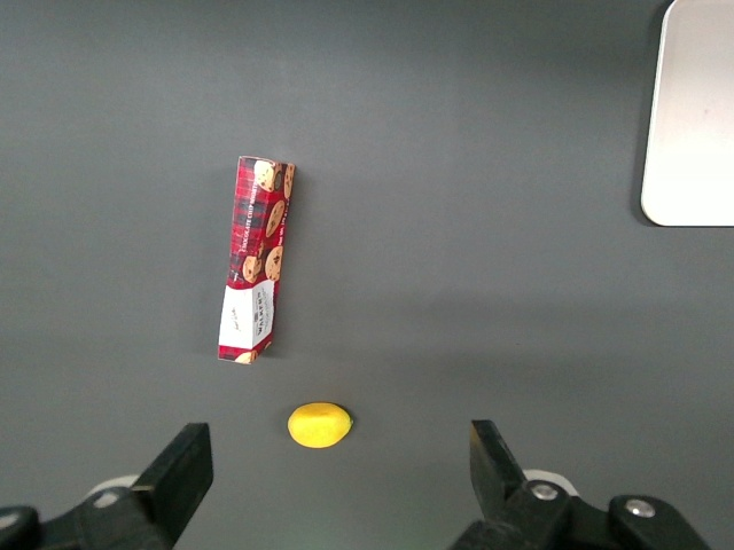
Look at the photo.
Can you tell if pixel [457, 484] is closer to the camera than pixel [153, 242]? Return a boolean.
False
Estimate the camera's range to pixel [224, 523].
63.3 centimetres.
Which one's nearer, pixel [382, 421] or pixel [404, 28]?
Pixel [404, 28].
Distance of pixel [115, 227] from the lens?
54.1 centimetres.
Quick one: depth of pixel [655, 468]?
62.1 centimetres.
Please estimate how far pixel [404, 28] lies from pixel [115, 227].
41.6 centimetres.
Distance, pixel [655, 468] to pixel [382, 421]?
39.2 centimetres.
